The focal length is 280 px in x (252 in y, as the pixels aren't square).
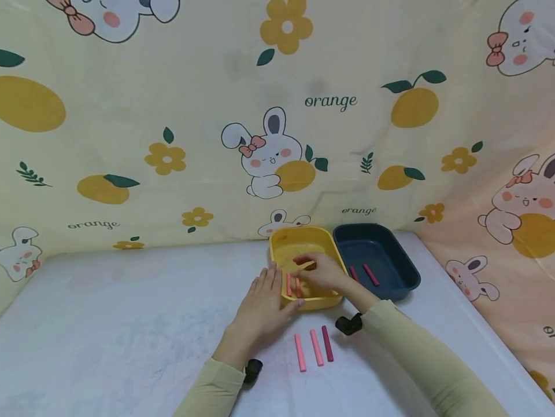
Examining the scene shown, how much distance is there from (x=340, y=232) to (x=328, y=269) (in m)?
0.30

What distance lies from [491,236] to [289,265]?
462mm

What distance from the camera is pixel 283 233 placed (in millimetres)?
735

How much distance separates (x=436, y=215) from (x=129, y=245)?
0.81m

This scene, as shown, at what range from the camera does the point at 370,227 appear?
32.75 inches

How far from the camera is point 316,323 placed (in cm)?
56.5

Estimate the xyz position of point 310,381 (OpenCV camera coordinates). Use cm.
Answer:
(5.9, 33.6, 48.1)

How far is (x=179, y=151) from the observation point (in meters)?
0.52

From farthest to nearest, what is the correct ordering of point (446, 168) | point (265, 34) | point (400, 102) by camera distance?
point (446, 168) > point (400, 102) > point (265, 34)

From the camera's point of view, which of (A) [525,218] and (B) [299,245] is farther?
(B) [299,245]

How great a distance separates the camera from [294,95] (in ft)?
1.50

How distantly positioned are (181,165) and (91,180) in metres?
0.16

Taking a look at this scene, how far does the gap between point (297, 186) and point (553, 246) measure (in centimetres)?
48.1

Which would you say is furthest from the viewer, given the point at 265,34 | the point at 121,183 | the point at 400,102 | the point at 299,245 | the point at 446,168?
the point at 299,245

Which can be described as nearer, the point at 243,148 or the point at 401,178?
the point at 243,148

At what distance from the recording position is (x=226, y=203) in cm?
64.3

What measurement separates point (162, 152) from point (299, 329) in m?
0.46

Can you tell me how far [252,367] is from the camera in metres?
0.48

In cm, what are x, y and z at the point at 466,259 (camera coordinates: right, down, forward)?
(45.0, 13.4, 62.5)

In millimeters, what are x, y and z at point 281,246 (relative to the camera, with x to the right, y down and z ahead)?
(12, 111, 736)

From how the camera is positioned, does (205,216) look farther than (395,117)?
Yes

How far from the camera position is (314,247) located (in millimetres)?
749

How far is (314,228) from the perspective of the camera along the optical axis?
2.454ft
